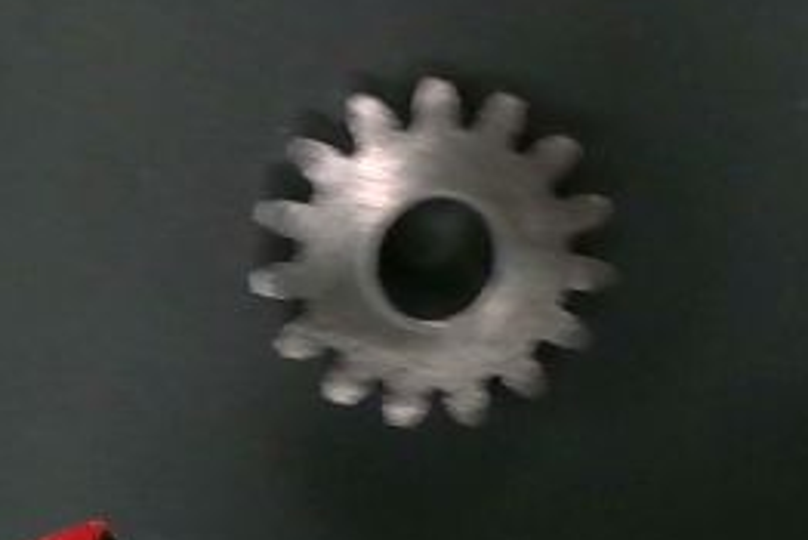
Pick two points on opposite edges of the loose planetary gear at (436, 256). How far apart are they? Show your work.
Real span ≈ 4.4 cm
Edges: (320, 139), (542, 362)
Span in the image = sqrt((542 - 320)^2 + (362 - 139)^2) = 315 px
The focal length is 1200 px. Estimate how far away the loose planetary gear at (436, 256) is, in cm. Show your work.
Depth = focal length * real span / span in the image = 1200 * 4.4 / 315 = 16.8 cm
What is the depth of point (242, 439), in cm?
16.7
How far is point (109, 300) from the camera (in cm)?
16.1
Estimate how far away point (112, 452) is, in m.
0.166
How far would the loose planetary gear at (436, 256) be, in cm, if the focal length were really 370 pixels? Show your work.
Depth = focal length * real span / span in the image = 370 * 4.4 / 315 = 5.2 cm
